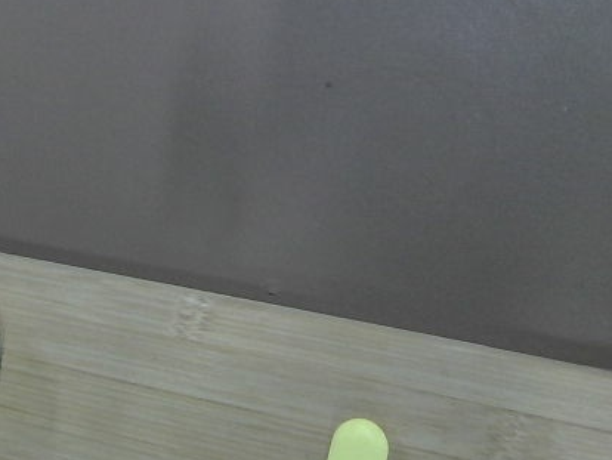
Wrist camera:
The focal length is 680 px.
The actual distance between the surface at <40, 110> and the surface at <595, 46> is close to 0.251 meters.
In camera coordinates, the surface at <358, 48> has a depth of 0.299 meters.
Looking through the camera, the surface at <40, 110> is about 0.321 meters away.
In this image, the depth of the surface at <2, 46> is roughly 0.324 meters.
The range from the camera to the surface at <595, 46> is 0.285 meters.
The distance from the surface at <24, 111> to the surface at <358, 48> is 0.163 meters.
